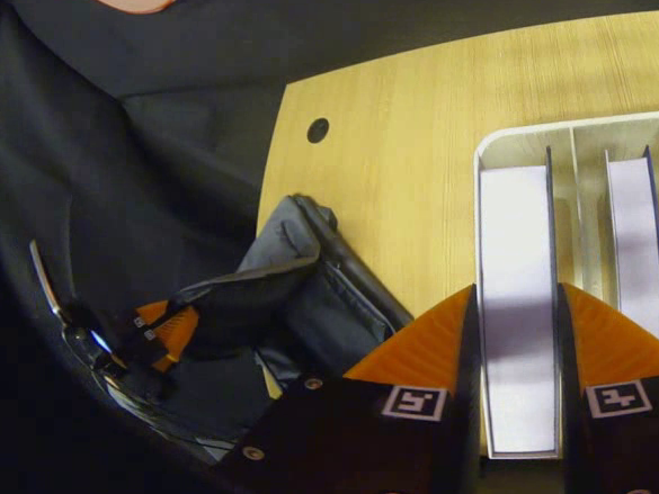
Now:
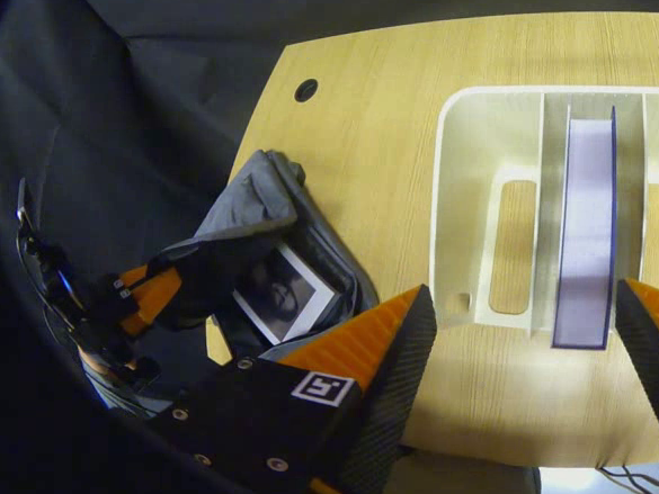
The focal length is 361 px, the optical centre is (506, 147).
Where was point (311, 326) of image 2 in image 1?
hidden
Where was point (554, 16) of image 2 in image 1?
[554, 27]
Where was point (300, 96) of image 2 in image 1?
[312, 136]
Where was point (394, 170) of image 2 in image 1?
[426, 201]
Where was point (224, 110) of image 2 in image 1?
[237, 156]
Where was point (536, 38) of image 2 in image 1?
[541, 52]
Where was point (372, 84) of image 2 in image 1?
[384, 117]
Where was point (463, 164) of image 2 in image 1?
hidden
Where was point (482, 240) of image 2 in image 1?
hidden
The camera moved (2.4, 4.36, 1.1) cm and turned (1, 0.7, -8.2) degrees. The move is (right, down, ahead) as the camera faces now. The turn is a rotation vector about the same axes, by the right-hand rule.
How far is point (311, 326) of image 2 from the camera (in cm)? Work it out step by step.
Same point in image 1: hidden, so can't triangulate
Depth by eye ≈ 36.9 cm
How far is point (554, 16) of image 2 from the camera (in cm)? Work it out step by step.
Same point in image 1: (554, 27)
Lens distortion: too large to triangulate
Depth by eye ≈ 56.9 cm
